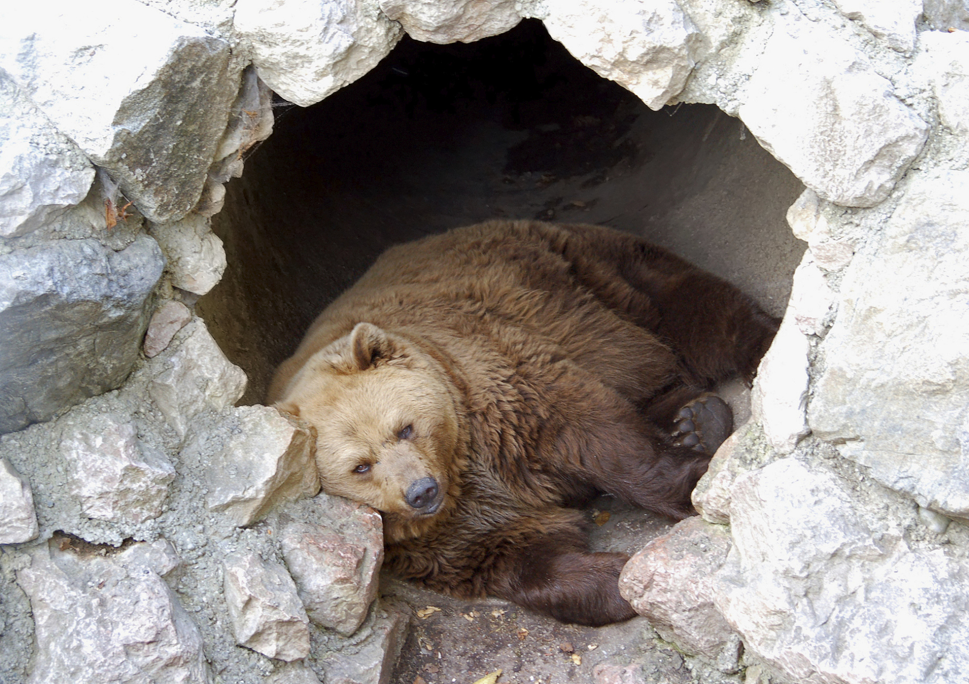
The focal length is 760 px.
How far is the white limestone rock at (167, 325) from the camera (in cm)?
308.2
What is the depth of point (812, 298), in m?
2.682
